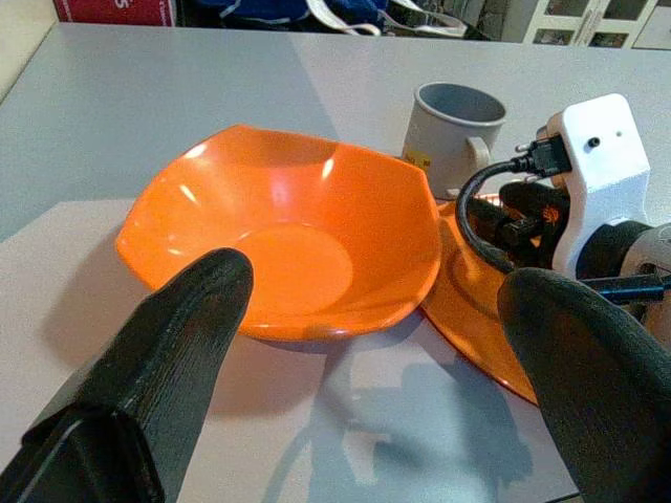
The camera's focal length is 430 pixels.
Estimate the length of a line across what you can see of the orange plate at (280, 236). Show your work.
True size ~ 18.0 cm
Edges: (135, 205), (437, 270)
Apparent size = sqrt((437 - 135)**2 + (270 - 205)**2) = 309 px
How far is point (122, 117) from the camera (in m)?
0.43
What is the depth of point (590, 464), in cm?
7.2
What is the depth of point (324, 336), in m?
0.20
